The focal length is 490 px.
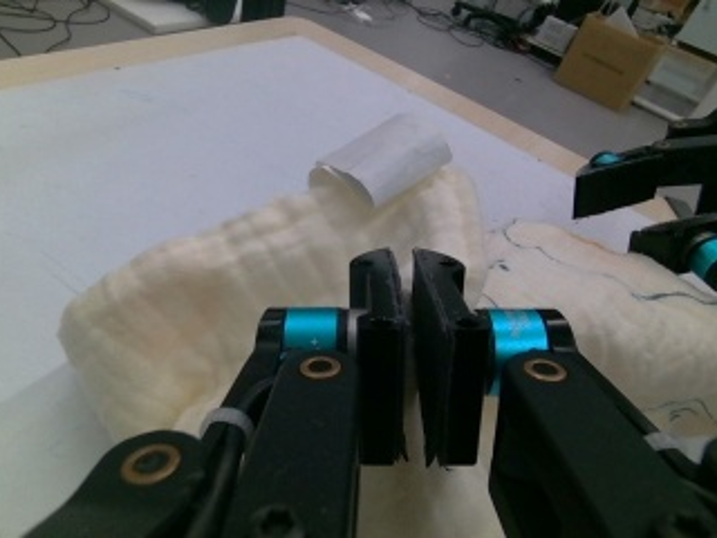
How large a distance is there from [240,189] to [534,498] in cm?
22.7

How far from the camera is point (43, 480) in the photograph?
0.140m

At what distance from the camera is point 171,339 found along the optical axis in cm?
14.0

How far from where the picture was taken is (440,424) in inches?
3.16

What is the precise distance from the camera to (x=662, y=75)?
11.127ft

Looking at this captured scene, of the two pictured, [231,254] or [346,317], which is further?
[231,254]

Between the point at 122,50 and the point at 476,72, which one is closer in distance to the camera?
the point at 122,50

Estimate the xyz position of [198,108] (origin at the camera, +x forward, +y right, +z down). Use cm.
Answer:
(31.4, -10.4, -10.4)

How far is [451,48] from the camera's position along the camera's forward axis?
2766mm

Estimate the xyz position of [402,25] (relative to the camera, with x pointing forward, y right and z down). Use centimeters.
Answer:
(283.1, 25.5, -141.9)

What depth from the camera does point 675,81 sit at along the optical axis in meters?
3.359

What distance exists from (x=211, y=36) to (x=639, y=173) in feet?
1.204

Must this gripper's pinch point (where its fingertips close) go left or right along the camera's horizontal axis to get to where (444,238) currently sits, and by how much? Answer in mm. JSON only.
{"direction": "right", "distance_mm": 21}

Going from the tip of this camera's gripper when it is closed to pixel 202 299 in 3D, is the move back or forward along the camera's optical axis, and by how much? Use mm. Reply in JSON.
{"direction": "forward", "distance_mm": 33}

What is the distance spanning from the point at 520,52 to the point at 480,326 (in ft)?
11.240

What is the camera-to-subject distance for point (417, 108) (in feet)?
1.312

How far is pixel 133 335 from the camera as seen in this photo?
0.443 feet

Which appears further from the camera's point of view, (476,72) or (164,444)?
(476,72)

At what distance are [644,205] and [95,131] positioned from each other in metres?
0.393

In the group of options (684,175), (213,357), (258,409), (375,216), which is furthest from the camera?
(684,175)

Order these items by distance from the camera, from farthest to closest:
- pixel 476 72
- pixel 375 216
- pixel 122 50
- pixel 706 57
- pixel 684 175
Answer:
pixel 706 57
pixel 476 72
pixel 122 50
pixel 684 175
pixel 375 216

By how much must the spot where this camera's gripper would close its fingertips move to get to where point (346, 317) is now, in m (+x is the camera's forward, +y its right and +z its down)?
(-0.029, -0.011, 0.001)

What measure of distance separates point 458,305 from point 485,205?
248mm

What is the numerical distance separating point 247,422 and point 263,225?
0.348 feet

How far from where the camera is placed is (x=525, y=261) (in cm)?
17.0

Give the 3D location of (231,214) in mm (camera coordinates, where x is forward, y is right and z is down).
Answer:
(247, -64, -28)

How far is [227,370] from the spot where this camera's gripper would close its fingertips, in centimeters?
6.2
